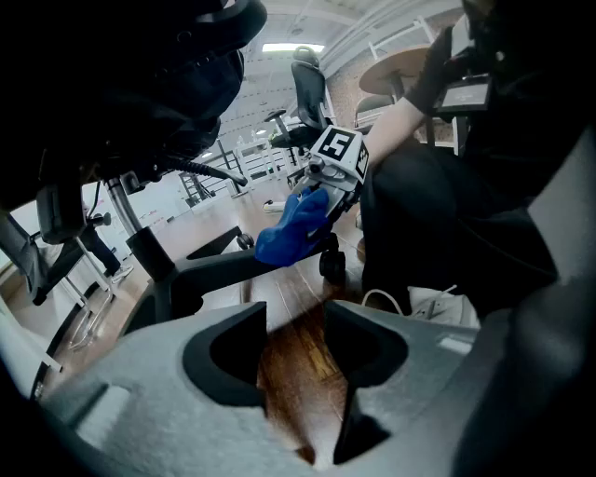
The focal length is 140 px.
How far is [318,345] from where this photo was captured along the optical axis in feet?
0.61

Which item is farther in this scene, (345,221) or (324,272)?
(345,221)

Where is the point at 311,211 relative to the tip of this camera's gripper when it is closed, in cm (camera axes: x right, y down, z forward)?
(1.2, -8.8, 8.3)

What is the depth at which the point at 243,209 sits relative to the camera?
108.6cm

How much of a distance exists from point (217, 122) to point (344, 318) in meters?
0.42

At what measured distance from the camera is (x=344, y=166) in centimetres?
19.0

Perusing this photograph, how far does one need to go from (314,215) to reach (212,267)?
0.551 ft

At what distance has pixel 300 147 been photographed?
42.23 inches

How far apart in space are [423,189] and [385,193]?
0.212 ft

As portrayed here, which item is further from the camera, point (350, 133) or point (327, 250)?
point (327, 250)

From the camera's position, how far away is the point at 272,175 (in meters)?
2.35

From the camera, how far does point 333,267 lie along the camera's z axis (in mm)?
253

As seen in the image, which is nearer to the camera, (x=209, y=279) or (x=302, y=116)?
(x=209, y=279)

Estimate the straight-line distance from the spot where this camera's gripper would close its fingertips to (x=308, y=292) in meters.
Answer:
0.19

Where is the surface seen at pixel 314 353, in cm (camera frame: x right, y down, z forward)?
(2.7, 18.0, 17.7)

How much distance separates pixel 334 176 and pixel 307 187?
48 millimetres

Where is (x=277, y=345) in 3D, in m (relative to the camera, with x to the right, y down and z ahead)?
(-0.032, 0.186, 0.201)

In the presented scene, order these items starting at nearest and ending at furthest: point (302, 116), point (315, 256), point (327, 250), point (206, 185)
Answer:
point (327, 250) → point (315, 256) → point (302, 116) → point (206, 185)

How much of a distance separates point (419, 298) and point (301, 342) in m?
0.19

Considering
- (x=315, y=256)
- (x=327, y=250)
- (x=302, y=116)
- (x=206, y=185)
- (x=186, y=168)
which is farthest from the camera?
(x=206, y=185)

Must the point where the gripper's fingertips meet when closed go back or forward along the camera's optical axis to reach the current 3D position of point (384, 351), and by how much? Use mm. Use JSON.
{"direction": "back", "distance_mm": 70}

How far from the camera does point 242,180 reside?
19.3 cm

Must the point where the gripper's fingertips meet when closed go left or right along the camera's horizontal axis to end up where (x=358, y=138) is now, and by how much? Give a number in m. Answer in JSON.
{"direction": "right", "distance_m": 0.083}

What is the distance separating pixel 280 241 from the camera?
18.8cm

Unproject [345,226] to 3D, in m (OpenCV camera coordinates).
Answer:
(0.159, -0.029, 0.450)

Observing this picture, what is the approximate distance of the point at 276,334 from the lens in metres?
0.22

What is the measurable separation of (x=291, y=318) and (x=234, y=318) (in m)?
0.21
